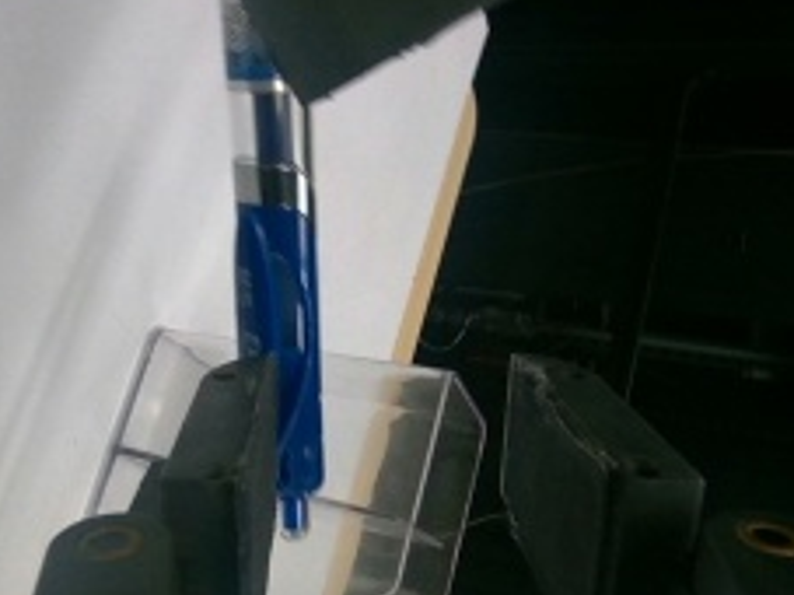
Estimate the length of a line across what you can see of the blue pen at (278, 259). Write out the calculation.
Real size ≈ 1.2 cm
Opposite edges: (234, 261), (314, 258)
Size in the image = √((314 - 234)² + (261 - 258)²) = 80 px
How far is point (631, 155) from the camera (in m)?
1.709
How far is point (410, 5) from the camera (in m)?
0.083
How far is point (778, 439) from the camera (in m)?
1.824
